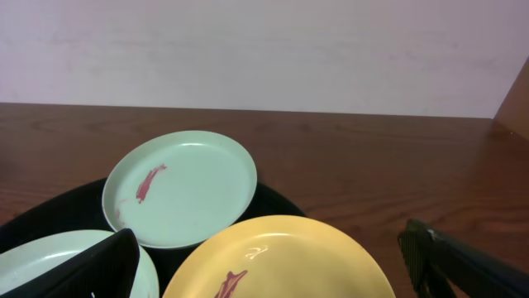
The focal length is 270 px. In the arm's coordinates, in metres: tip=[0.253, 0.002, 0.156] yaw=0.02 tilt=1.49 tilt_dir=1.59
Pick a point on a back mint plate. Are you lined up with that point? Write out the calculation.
Back mint plate: pixel (178, 186)
Going straight down, the gripper lands: below the image
Error right in the image ≈ -0.103 m
Error up in the image ≈ 0.204 m
Image right, in the arm's axes = (cos(yaw), sin(yaw)) = (cos(0.02), sin(0.02)) = (1.000, 0.020)
Image up, in the arm's axes = (-sin(yaw), cos(yaw)) = (-0.020, 1.000)
Move = error right * image right + error up * image up = -0.103 * (1.000, 0.020) + 0.204 * (-0.020, 1.000) = (-0.107, 0.202) m
Target = tip + move = (0.253, 0.002) + (-0.107, 0.202) = (0.146, 0.204) m
Length of the move = sqrt((-0.107)^2 + 0.202^2) = 0.229 m
Lined up (within 0.02 m)? 0.229 >= 0.02, so no
